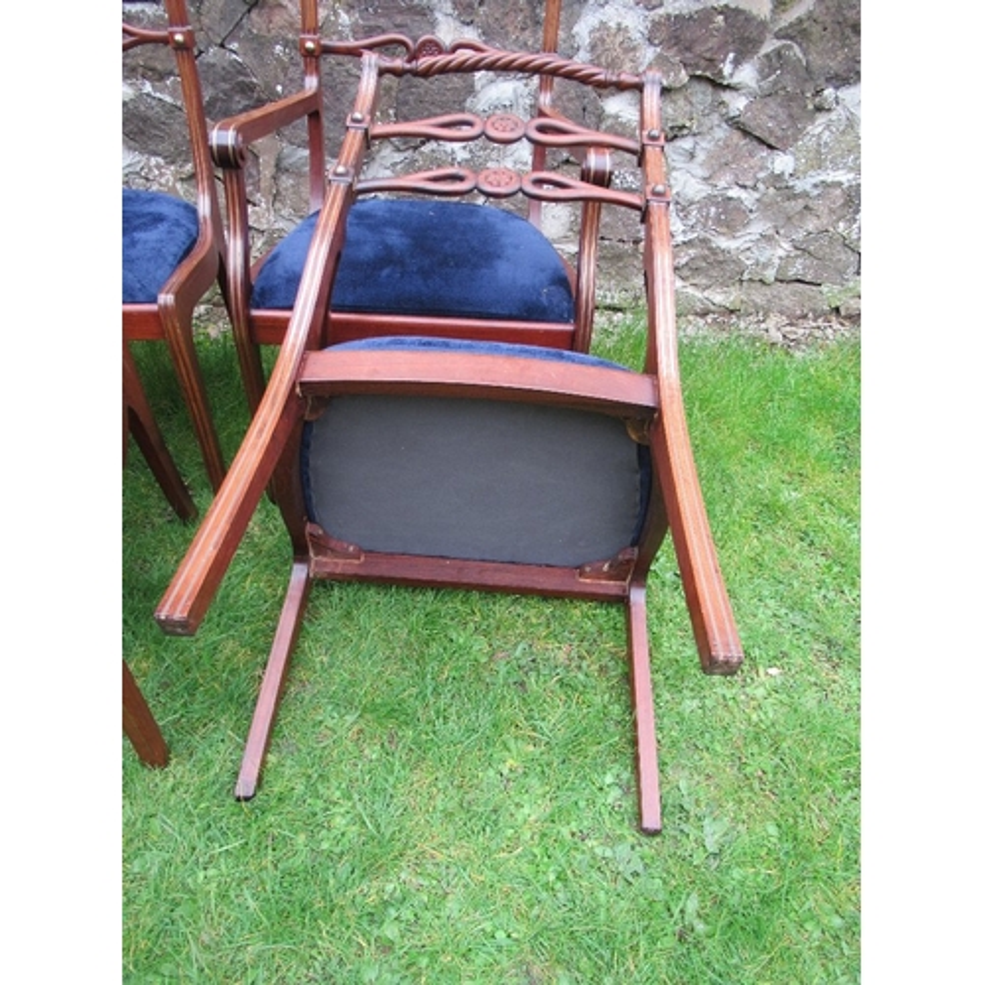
**The chair arm located at x=257, y=127 is less than 1.1 m from camera, true?**
No.

**Which is further into the scene, the wooden chair frame located at x=469, y=383 or the blue upholstered seat cushion located at x=475, y=471?**
The blue upholstered seat cushion.

**What depth would a depth sensor at the camera report for the blue velvet seat located at x=428, y=262?**
Around 1.62 m.

**What is the depth value of the upturned chair located at x=475, y=422?**
Around 1.35 m.

**Depth check: is the spot at x=375, y=430 in front of the spot at x=422, y=322 from the camera's point of view?**
Yes.

**What depth does the camera see the spot at x=759, y=684 at?**
Around 1.62 m.

**Estimate the distance from the camera to the spot at x=132, y=272.**
Around 1.57 m.

